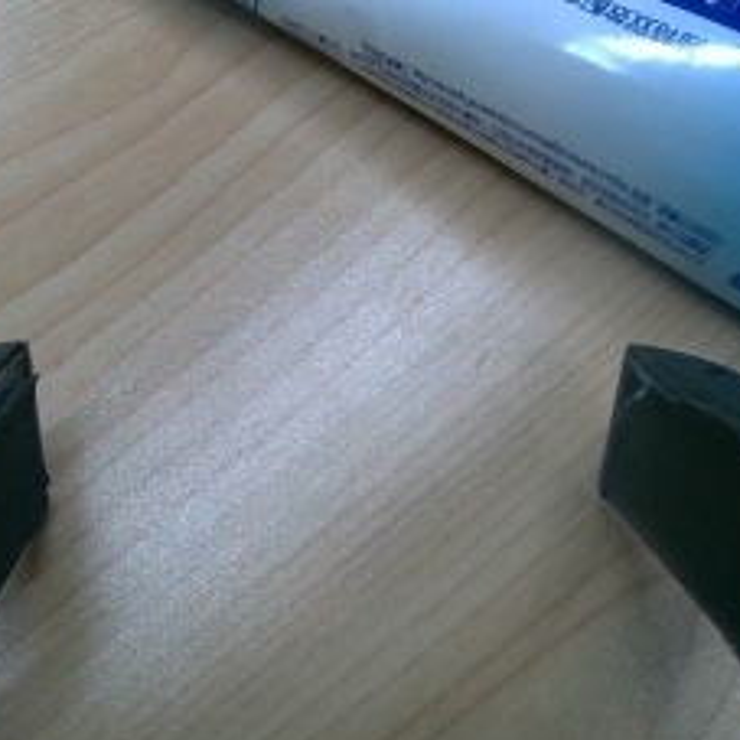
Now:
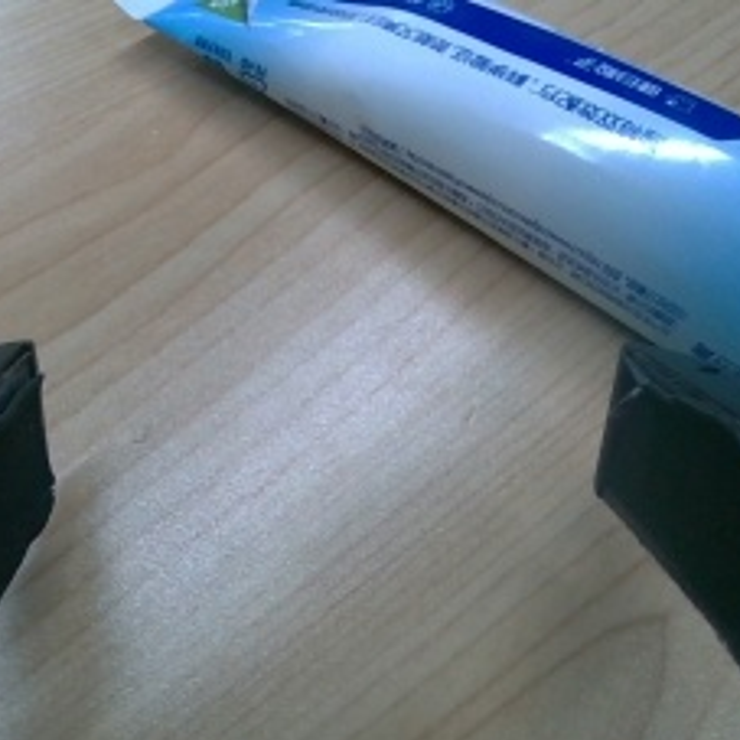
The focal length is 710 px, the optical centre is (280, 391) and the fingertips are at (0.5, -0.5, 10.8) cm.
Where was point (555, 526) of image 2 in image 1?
[579, 474]
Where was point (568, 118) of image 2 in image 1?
[595, 24]
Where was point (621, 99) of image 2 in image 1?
[657, 2]
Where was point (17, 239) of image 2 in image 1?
out of view
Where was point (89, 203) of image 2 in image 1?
[70, 138]
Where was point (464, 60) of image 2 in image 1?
out of view
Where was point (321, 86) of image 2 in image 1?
[319, 3]
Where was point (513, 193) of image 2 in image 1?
[532, 114]
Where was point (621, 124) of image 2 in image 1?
[654, 27]
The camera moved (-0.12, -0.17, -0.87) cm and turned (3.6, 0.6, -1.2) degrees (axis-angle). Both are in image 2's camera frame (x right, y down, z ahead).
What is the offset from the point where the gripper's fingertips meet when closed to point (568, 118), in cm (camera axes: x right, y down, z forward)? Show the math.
Match in image 1: (595, 24)
Lens distortion: small
Without the rotation = (595, 24) rotated by (-3.6, -0.6, 1.2) degrees = (584, 87)
Shift in y = 87 − 118 = -31 px
Pixels from centre = 87 − 391 = -304 px
Depth = (focal length × move down − pixels from centre × move ahead) / shift = (710 × (-0.17) − (-304) × (-0.87)) / (-31) = (-120.7 − 264.48) / (-31) = -385.18 / (-31) = 12.4 cm
Right of the camera = (x − centre x) × depth / focal length = (568 − 280) × 12.4 / 710 = 5.0 cm
Down from the camera = (y − centre y) × depth / focal length = (118 − 391) × 12.4 / 710 = -4.8 cm
Offset = (right, down, depth) − fingertips = (5.0, -4.8, 12.4) − (0.5, -0.5, 10.8) = (4.5, -4.3, 1.6) cm
Would the fingertips close on that exact spot? no
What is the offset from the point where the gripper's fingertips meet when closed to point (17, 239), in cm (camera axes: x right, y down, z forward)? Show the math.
Match in image 1: out of view, so can't triangulate
Depth by eye ≈ 13.6 cm
Right of the camera = (x − centre x) × depth / focal length = (17 − 280) × 13.6 / 710 = -5.0 cm
Down from the camera = (y − centre y) × depth / focal length = (239 − 391) × 13.6 / 710 = -2.9 cm
Offset = (right, down, depth) − fingertips = (-5.0, -2.9, 13.6) − (0.5, -0.5, 10.8) = (-5.5, -2.4, 2.8) cm
Would the fingertips close on that exact spot? no
